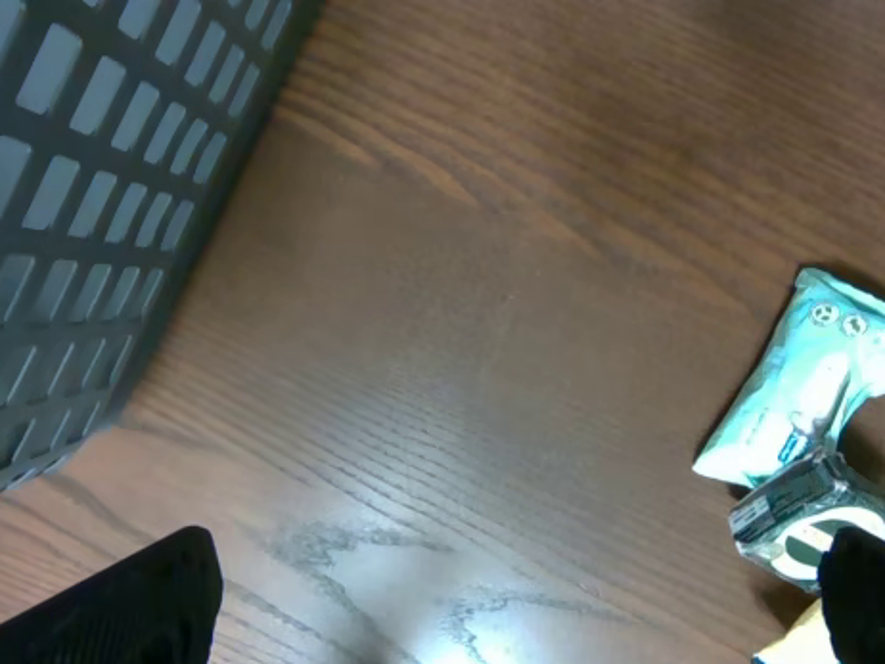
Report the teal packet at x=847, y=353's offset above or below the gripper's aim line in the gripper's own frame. Down by 6.7 centimetres
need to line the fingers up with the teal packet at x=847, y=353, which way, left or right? Right
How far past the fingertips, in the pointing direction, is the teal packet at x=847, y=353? 20.7 centimetres
